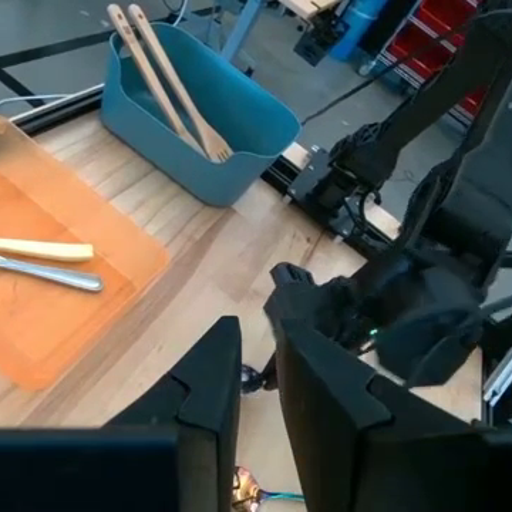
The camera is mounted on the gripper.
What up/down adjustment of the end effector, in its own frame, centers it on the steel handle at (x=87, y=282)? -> 13.2 cm down
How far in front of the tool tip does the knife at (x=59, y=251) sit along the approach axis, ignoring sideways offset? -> 36.0 cm
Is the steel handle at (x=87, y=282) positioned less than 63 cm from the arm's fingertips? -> Yes
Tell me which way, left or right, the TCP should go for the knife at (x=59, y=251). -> Left
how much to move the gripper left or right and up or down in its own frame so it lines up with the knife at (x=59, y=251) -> 17.9 cm left, 10.0 cm down
